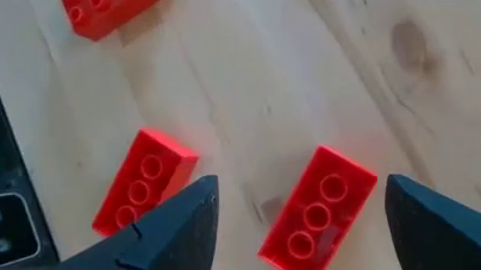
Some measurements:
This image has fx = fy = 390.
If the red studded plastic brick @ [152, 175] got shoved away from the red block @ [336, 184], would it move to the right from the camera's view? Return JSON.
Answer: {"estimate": "no"}
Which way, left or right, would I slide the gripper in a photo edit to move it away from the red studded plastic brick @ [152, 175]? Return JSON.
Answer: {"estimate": "right"}
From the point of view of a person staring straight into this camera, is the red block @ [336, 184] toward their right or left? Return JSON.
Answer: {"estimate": "left"}
